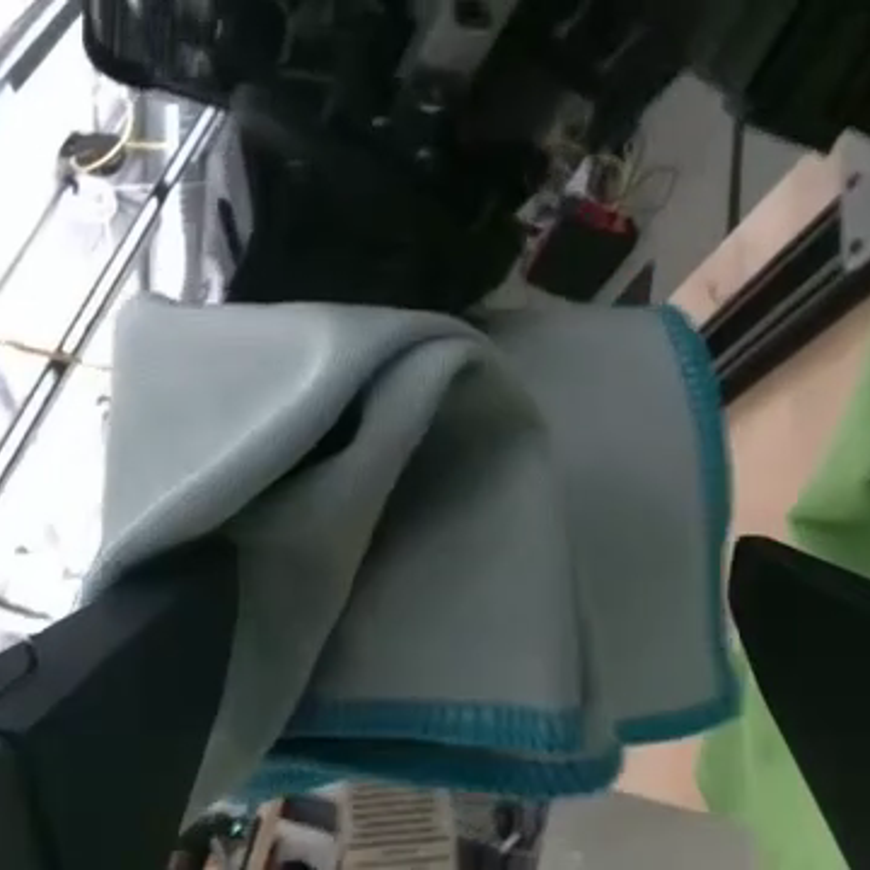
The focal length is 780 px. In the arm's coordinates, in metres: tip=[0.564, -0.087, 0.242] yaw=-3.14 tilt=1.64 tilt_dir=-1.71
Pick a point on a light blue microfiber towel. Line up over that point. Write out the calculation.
Light blue microfiber towel: at (450, 472)
Spot straight below the gripper: (489, 577)
Gap right in the picture ≈ 0.010 m, ignoring height (the point only appears left of the landing spot because of the viewpoint)
Gap up in the picture ≈ 0.009 m
Picture right, in the arm's axes = (cos(yaw), sin(yaw)) = (cos(-3.14), sin(-3.14)) = (-1.000, -0.002)
Picture up, in the arm's axes = (-sin(yaw), cos(yaw)) = (0.002, -1.000)
Move = gap right × picture right + gap up × picture up = 0.010 × (-1.000, -0.002) + 0.009 × (0.002, -1.000) = (-0.010, -0.009) m
Goal = tip + move = (0.564, -0.087) + (-0.010, -0.009) = (0.554, -0.096) m
Length of the move = √((-0.010)² + (-0.009)²) = 0.013 m
Already lined up (within 0.02 m)? 0.013 < 0.02, so yes
